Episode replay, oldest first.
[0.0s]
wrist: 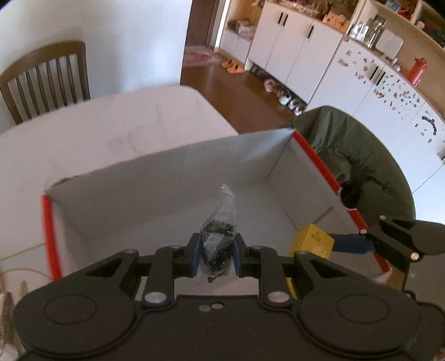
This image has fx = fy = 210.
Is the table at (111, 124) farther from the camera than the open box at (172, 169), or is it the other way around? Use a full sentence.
As for the table at (111, 124) and the open box at (172, 169), the farther away is the table.
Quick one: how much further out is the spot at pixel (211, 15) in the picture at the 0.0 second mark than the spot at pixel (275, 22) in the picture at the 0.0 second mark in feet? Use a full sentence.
The extra depth of the spot at pixel (211, 15) in the picture at the 0.0 second mark over the spot at pixel (275, 22) in the picture at the 0.0 second mark is 1.7 feet.
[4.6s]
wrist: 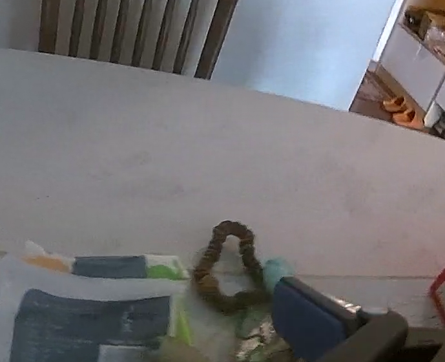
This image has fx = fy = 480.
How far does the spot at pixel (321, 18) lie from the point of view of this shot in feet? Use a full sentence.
Seen from the camera, the spot at pixel (321, 18) lies at a depth of 4.3 feet.
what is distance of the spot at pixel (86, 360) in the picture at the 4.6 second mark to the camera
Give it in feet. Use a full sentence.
From the lens, the spot at pixel (86, 360) in the picture at the 4.6 second mark is about 0.8 feet away.
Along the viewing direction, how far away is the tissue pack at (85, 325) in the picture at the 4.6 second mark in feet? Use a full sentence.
Seen from the camera, the tissue pack at (85, 325) in the picture at the 4.6 second mark lies at a depth of 0.8 feet.
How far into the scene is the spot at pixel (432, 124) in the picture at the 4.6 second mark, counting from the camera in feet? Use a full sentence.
The distance from the camera to the spot at pixel (432, 124) in the picture at the 4.6 second mark is 8.9 feet.
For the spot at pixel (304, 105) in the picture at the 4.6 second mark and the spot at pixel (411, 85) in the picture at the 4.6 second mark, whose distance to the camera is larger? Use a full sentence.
Comparing how far the spot at pixel (304, 105) in the picture at the 4.6 second mark and the spot at pixel (411, 85) in the picture at the 4.6 second mark are from the camera, the farther is the spot at pixel (411, 85) in the picture at the 4.6 second mark.
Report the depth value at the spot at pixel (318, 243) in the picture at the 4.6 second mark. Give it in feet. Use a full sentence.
The spot at pixel (318, 243) in the picture at the 4.6 second mark lies at roughly 1.4 feet from the camera.
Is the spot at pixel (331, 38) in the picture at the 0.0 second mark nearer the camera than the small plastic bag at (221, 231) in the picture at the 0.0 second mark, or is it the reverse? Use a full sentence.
Between the spot at pixel (331, 38) in the picture at the 0.0 second mark and the small plastic bag at (221, 231) in the picture at the 0.0 second mark, the one closer to the camera is the small plastic bag at (221, 231) in the picture at the 0.0 second mark.
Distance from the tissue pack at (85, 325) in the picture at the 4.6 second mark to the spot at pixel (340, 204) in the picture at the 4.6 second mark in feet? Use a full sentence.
A straight line from the spot at pixel (340, 204) in the picture at the 4.6 second mark to the tissue pack at (85, 325) in the picture at the 4.6 second mark would be 1.0 feet long.
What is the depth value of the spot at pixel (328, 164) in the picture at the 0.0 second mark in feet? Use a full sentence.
The spot at pixel (328, 164) in the picture at the 0.0 second mark is at a depth of 1.8 feet.
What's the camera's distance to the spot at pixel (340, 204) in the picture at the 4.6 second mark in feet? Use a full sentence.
Along the camera's viewing axis, the spot at pixel (340, 204) in the picture at the 4.6 second mark is 1.6 feet out.
